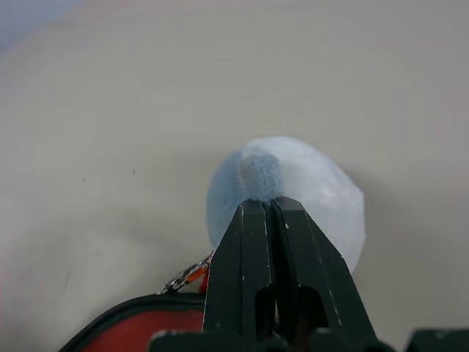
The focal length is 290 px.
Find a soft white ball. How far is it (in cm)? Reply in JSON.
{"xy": [272, 168], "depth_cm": 10.3}
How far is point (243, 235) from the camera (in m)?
0.072
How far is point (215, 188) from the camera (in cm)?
12.0
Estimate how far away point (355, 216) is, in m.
0.119
